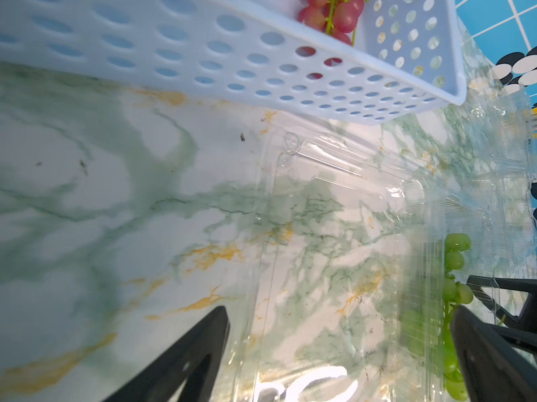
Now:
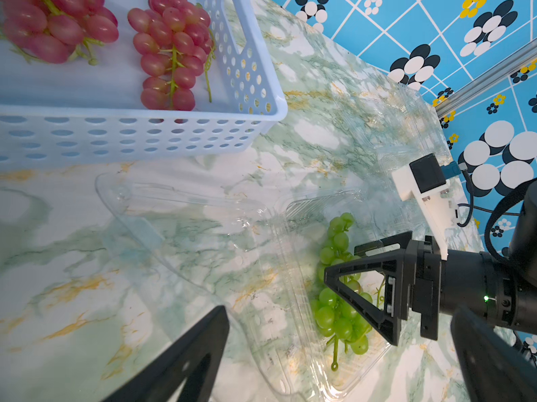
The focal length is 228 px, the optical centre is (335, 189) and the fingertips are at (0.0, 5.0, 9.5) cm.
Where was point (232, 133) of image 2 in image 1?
[393, 105]
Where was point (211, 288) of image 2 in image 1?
[328, 282]
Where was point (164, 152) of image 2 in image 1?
[314, 108]
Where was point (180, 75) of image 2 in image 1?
[343, 13]
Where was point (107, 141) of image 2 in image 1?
[283, 81]
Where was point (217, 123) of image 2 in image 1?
[399, 90]
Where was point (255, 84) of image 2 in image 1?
[424, 47]
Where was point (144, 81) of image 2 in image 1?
[301, 10]
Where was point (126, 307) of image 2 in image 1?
[255, 288]
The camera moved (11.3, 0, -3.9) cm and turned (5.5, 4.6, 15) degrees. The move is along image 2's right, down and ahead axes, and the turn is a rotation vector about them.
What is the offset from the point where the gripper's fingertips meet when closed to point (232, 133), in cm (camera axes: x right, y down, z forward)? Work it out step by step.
Same point in image 1: (393, 105)
Lens distortion: small
With the camera's turn undone = (393, 105) rotated by (-5.5, -4.6, -15) degrees = (353, 121)
Disparity in x = 353 - 232 = 121 px
Pixels from centre = 353 - 335 = 18 px
Depth = (focal length * move right - pixels from centre * move ahead) / disparity = (228 * 11.3 - 18 * (-3.9)) / 121 = (2576.4 - (-70.2)) / 121 = 2646.6 / 121 = 21.9 cm
Right of the camera ~ -10.0 cm
Down from the camera ~ -5.1 cm
Offset = (right, down, depth) - fingertips = (-10.0, -5.1, 21.9) - (0.0, 5.0, 9.5) = (-10.0, -10.1, 12.4) cm
Between the fingers? no
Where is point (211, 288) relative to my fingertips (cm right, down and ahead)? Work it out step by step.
Same point in image 1: (328, 282)
Lens distortion: small
With the camera's turn undone = (328, 282) rotated by (-5.5, -4.6, -15) degrees = (338, 310)
Disparity in x = 338 - 211 = 127 px
Pixels from centre = 338 - 335 = 3 px
Depth = (focal length * move right - pixels from centre * move ahead) / disparity = (228 * 11.3 - 3 * (-3.9)) / 127 = (2576.4 - (-11.7)) / 127 = 2588.1 / 127 = 20.4 cm
Right of the camera ~ -11.2 cm
Down from the camera ~ 8.3 cm
Offset = (right, down, depth) - fingertips = (-11.2, 8.3, 20.4) - (0.0, 5.0, 9.5) = (-11.2, 3.3, 10.9) cm
Between the fingers? no
